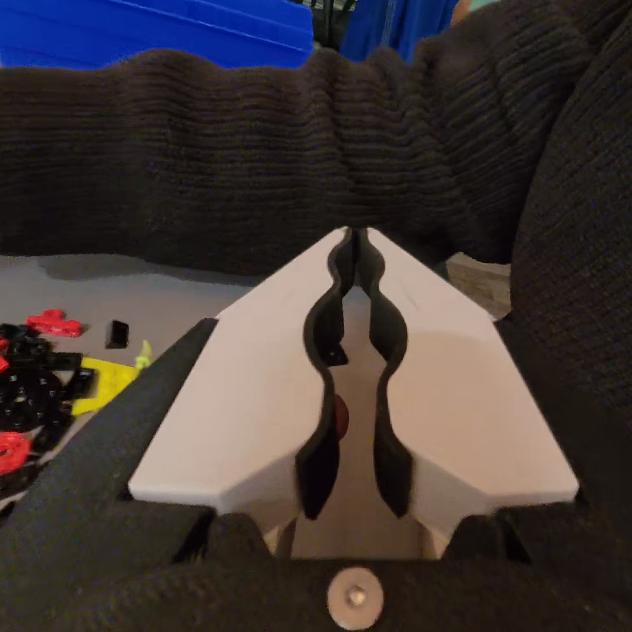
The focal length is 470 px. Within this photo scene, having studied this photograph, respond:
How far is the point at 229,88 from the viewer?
9.12 inches

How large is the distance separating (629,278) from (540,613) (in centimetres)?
19.0

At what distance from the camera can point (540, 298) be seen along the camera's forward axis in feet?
0.793

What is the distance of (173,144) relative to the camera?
22.2 cm

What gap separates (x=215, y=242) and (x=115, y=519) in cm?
20.1

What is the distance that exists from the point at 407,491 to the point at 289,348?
1.26 inches

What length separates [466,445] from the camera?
0.232ft

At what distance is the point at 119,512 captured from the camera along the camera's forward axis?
67mm

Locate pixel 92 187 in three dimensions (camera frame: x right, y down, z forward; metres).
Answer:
(-0.100, -0.060, 0.223)

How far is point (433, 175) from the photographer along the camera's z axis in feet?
0.821

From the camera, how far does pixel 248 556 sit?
0.199ft

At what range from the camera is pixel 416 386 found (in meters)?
0.080

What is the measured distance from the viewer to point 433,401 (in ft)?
0.255

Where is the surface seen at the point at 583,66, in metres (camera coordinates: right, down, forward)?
(0.133, -0.124, 0.213)

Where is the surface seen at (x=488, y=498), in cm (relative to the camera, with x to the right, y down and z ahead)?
(2.4, 2.4, 6.4)
